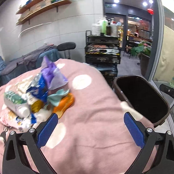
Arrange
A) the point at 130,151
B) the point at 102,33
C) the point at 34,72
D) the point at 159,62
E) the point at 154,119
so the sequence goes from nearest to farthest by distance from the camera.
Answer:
1. the point at 130,151
2. the point at 154,119
3. the point at 34,72
4. the point at 102,33
5. the point at 159,62

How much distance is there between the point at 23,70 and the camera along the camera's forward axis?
2.609ft

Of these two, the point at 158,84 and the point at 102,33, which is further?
the point at 158,84

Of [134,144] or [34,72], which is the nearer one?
[134,144]

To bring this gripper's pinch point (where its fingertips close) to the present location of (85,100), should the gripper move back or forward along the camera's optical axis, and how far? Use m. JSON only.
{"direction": "forward", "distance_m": 0.087}

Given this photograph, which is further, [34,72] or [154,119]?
[34,72]

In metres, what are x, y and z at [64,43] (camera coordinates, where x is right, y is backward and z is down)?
(-0.373, -1.158, -0.696)

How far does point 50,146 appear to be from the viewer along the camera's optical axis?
0.408ft

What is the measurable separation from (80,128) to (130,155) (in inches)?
4.48

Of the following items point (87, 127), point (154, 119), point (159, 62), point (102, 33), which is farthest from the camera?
point (159, 62)

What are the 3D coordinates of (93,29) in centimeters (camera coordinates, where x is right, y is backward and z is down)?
(6.9, -81.7, -70.0)

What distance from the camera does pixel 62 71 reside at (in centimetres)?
33.2

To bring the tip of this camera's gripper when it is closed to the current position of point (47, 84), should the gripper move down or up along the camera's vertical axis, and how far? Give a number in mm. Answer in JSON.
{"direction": "up", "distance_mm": 47}

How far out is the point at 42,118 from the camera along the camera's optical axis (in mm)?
189

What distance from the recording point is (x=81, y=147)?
0.112 meters

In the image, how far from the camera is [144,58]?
150.9cm

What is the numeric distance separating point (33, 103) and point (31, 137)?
159mm

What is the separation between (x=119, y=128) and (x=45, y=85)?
0.213 metres

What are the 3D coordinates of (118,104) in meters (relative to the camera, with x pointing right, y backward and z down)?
(0.077, -0.191, 0.042)

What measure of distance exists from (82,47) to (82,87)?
1.196 metres

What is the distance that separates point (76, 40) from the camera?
3.914 feet

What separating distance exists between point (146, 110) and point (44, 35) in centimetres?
177.5

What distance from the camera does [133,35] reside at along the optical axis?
3.050 meters

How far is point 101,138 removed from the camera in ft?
0.415

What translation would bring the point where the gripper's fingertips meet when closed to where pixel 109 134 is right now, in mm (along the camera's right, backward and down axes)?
(35, -2, 48)

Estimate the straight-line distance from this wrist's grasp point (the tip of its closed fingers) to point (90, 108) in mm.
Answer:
51

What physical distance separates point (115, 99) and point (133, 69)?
2325 mm
